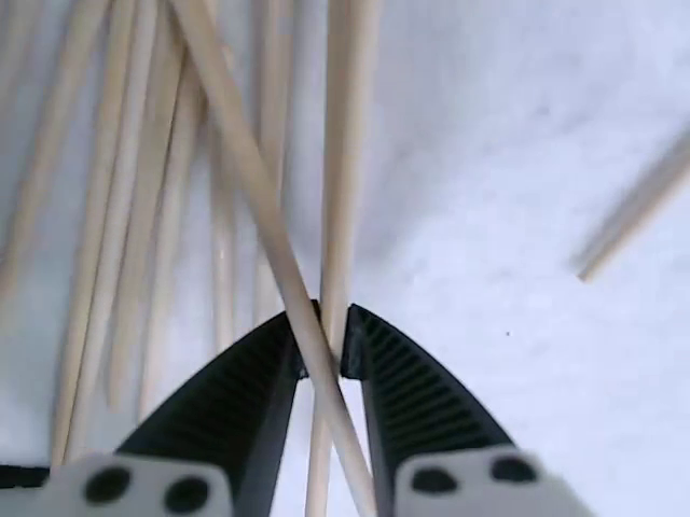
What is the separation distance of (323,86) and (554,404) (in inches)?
4.75

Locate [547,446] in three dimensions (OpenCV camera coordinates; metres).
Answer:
(0.065, 0.064, 0.167)

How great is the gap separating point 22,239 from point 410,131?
0.114 metres

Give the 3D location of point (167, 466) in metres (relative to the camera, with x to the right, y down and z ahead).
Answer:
(-0.030, 0.033, 0.077)

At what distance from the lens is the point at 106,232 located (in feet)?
0.446

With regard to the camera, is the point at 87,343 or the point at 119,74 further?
the point at 87,343

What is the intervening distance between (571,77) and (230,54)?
78 mm

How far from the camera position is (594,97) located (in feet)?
0.363

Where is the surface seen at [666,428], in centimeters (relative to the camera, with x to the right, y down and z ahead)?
(10.2, 5.5, 15.9)

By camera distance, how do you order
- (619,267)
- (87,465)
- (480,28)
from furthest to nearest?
(619,267)
(480,28)
(87,465)

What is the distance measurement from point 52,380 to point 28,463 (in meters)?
0.055

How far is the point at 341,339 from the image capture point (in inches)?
5.02

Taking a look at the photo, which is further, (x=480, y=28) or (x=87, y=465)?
(x=480, y=28)

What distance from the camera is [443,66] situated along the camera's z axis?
0.110 metres

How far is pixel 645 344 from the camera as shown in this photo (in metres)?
0.144

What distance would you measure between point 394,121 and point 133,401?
13.5 centimetres

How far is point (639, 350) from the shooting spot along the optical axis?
145 mm

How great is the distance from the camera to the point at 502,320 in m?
0.144

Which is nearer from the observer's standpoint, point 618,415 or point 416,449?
point 416,449

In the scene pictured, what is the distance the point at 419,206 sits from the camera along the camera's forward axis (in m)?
0.128

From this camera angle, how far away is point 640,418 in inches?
6.20

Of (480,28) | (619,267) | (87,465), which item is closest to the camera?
(87,465)

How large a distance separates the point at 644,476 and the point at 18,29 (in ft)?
0.741
